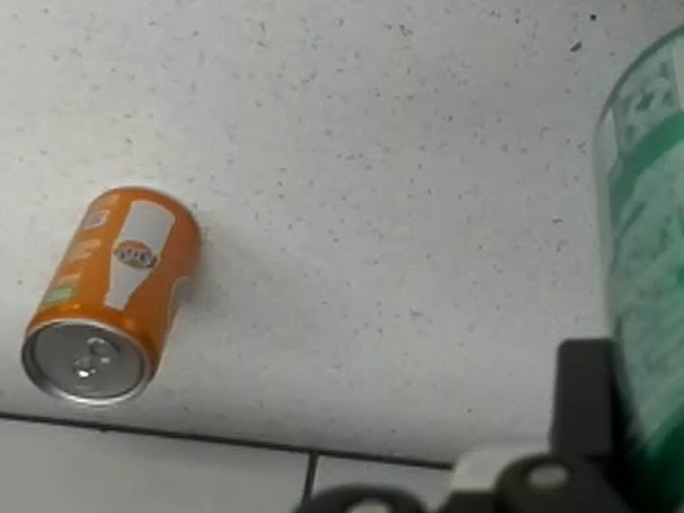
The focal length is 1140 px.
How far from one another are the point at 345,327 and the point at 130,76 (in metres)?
0.177

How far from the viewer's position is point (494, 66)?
0.541 meters

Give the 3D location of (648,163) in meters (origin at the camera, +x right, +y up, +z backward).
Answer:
(0.045, 0.014, -0.165)

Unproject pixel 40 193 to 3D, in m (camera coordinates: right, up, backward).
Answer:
(-0.145, 0.031, -0.617)

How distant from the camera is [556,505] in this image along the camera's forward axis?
114mm

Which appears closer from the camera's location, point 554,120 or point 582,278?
point 554,120

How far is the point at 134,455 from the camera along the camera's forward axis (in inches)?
27.58

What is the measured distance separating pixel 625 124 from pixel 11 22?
43.1 cm

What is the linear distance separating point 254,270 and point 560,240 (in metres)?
0.163

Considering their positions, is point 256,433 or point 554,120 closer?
point 554,120

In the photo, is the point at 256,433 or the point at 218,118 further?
the point at 256,433

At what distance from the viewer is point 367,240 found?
2.009 feet

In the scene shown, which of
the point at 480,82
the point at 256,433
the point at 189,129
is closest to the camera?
the point at 480,82

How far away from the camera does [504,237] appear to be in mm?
601

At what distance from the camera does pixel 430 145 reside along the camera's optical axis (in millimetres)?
571

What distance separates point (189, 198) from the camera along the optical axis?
1.995ft

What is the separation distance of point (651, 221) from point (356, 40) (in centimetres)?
39.9

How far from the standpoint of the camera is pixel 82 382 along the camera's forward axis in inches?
21.65

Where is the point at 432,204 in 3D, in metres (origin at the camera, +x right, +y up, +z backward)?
(0.047, 0.027, -0.594)

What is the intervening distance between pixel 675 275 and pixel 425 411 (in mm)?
547

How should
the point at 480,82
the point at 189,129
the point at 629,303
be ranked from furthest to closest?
the point at 189,129
the point at 480,82
the point at 629,303

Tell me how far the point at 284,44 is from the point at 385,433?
0.258 m

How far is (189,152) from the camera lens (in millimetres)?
592
